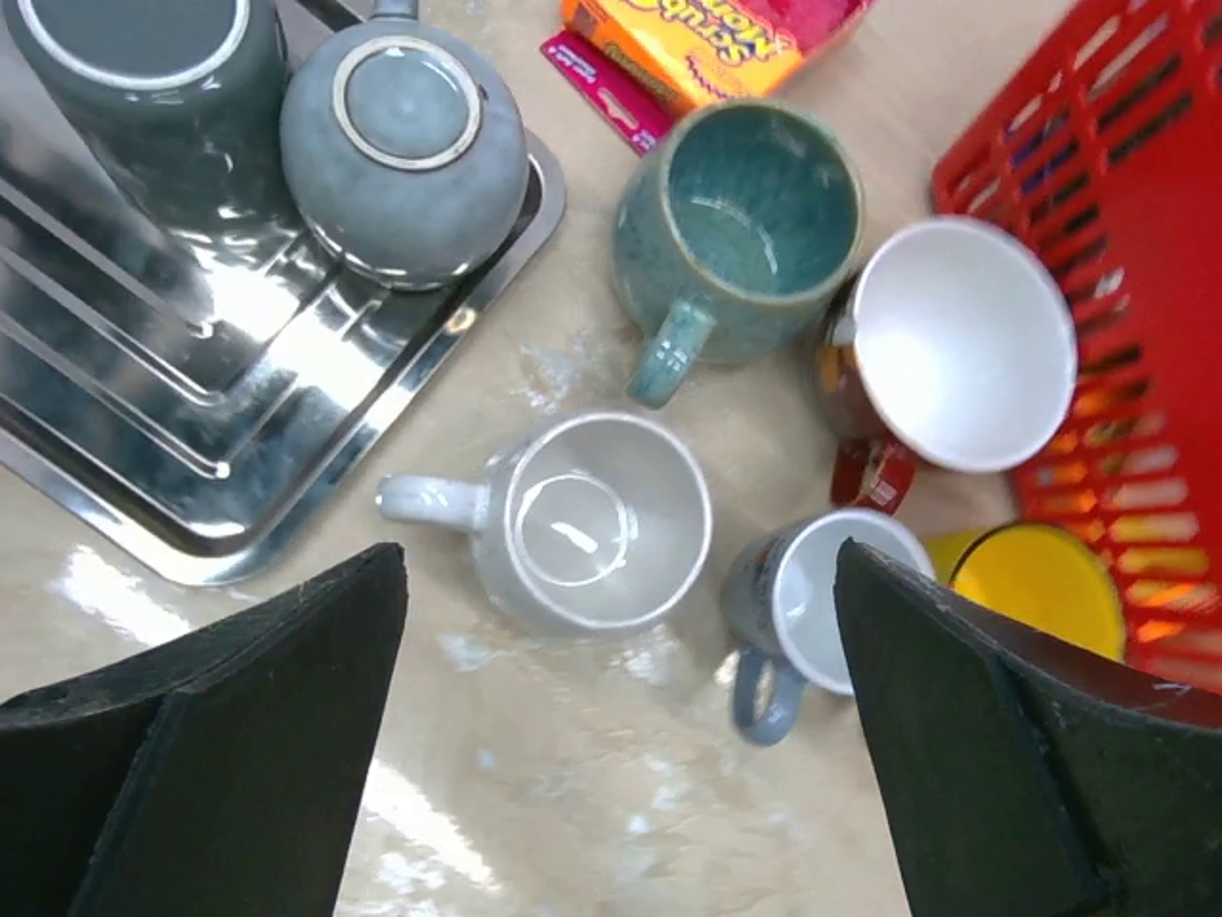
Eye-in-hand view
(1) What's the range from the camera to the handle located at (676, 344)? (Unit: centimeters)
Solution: 30 centimeters.
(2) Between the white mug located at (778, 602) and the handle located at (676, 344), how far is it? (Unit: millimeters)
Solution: 109 millimeters.
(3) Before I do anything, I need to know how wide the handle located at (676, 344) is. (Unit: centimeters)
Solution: 2 centimeters.
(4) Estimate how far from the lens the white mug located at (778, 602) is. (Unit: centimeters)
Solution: 28 centimeters.
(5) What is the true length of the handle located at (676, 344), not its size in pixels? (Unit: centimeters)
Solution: 4 centimeters.
